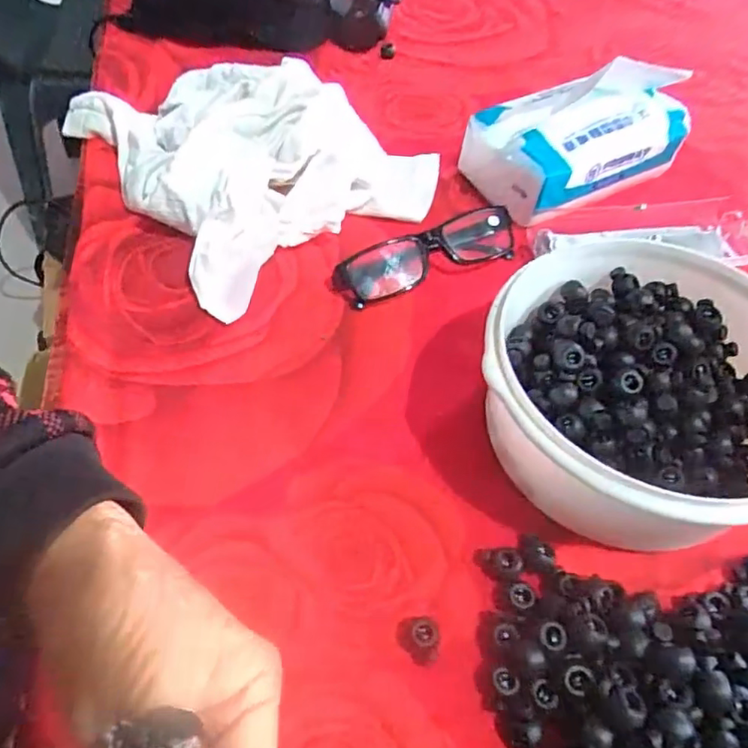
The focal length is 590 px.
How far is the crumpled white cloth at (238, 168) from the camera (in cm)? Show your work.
Edges: (192, 292), (439, 156)
Real span ≈ 22.1 cm
Span in the image = √((439 − 192)² + (292 − 156)²) = 282 px
Depth = focal length × real span / span in the image = 590 × 22.1 / 282 = 46.2 cm
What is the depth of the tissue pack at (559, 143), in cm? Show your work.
Edges: (457, 166), (691, 76)
Real span ≈ 19.7 cm
Span in the image = √((691 − 457)² + (166 − 76)²) = 251 px
Depth = focal length × real span / span in the image = 590 × 19.7 / 251 = 46.3 cm
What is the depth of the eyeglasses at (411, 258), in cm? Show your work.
Edges: (332, 287), (513, 225)
Real span ≈ 13.4 cm
Span in the image = √((513 − 332)² + (287 − 225)²) = 191 px
Depth = focal length × real span / span in the image = 590 × 13.4 / 191 = 41.4 cm
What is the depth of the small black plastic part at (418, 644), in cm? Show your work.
Edges: (420, 616), (420, 665)
Real span ≈ 2.2 cm
Span in the image = 665 − 616 = 49 px
Depth = focal length × real span / span in the image = 590 × 2.2 / 49 = 26.5 cm
